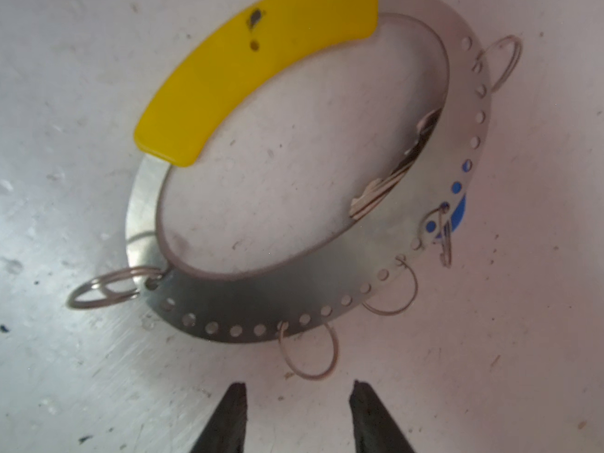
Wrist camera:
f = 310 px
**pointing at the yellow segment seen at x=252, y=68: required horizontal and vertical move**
0.4 inches left, 3.3 inches up

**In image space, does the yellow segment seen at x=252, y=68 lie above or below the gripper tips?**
above

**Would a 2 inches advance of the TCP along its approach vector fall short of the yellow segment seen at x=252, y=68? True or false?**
false

